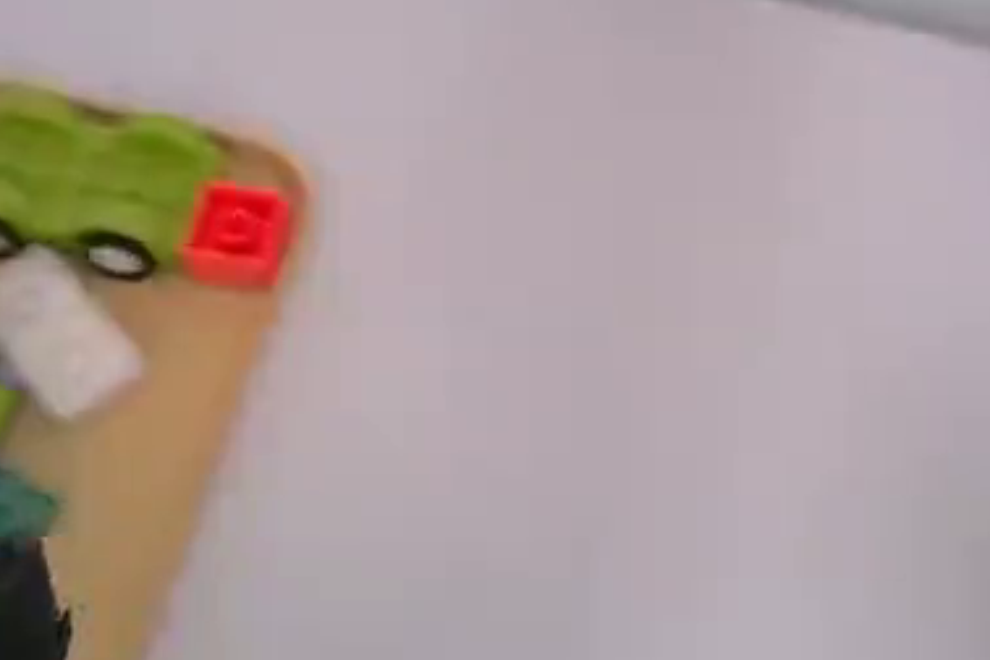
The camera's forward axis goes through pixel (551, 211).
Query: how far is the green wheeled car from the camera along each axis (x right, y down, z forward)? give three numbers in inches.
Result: (-6.8, -0.4, 14.8)
